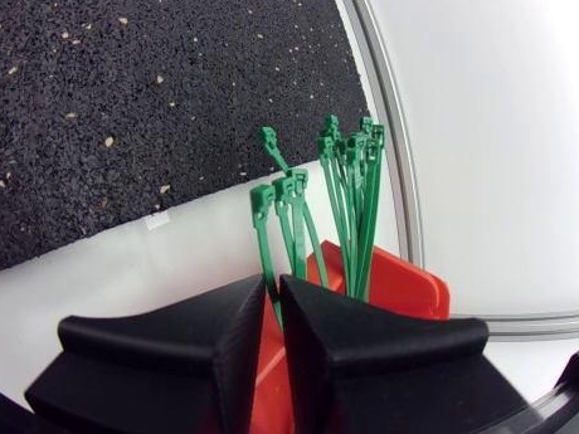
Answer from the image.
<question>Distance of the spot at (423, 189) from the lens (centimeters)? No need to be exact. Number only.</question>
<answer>47</answer>
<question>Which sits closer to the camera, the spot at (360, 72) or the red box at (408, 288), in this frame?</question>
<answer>red box at (408, 288)</answer>
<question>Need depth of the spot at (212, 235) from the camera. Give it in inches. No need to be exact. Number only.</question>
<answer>7</answer>
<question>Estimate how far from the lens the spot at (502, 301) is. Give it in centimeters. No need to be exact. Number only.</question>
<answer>42</answer>
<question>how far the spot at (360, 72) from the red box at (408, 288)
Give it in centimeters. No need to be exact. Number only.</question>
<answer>34</answer>
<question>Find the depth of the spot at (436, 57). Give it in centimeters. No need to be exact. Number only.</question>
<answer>38</answer>
